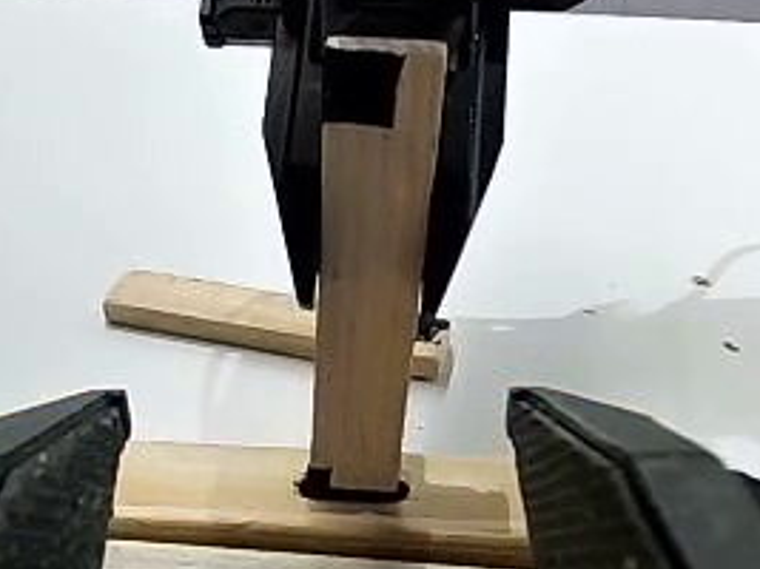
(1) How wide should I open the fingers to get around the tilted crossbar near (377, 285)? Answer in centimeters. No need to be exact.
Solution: My estimate is 2 centimeters.
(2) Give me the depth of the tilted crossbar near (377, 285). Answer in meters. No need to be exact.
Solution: The camera is 0.20 meters from the tilted crossbar near (377, 285).
